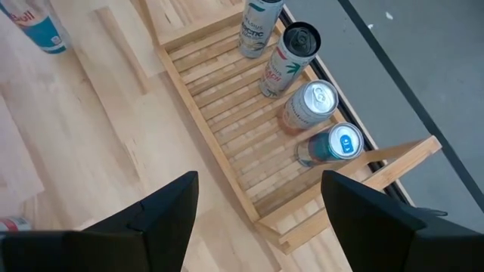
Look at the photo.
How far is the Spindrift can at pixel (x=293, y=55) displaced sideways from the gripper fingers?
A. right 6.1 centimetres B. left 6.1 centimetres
A
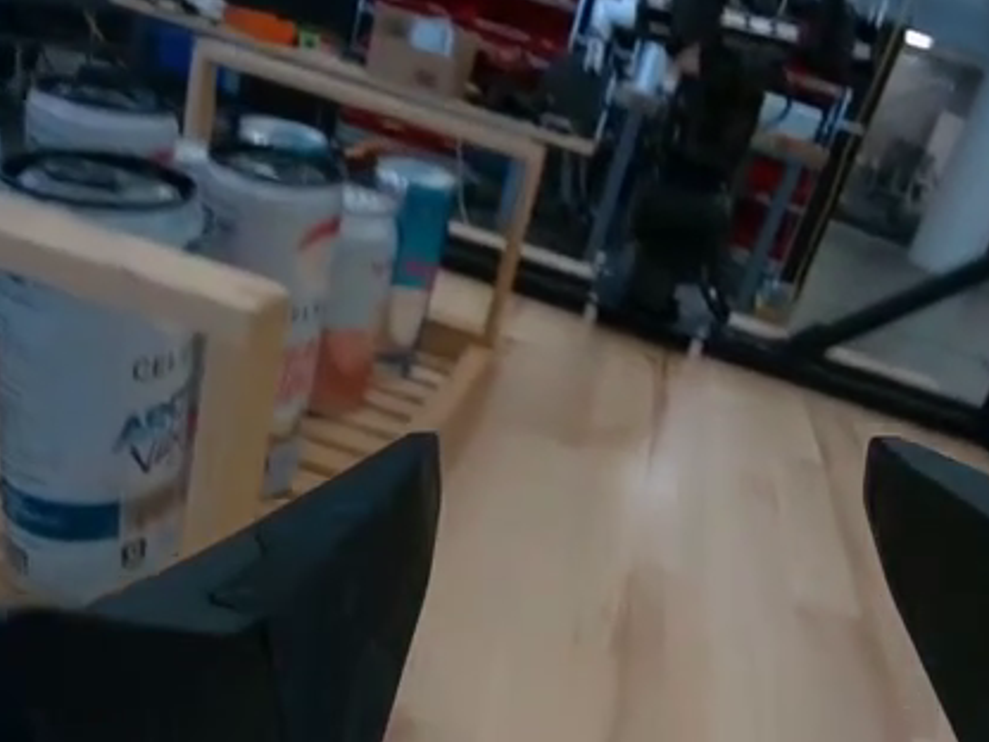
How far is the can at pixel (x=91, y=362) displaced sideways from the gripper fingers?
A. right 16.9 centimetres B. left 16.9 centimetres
B
